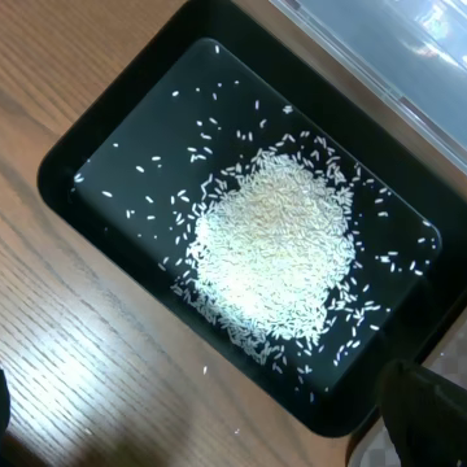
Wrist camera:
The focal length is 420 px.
Question: How far is the black tray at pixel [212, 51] from my fingertips, in inches? Just the number.
Answer: 11.4

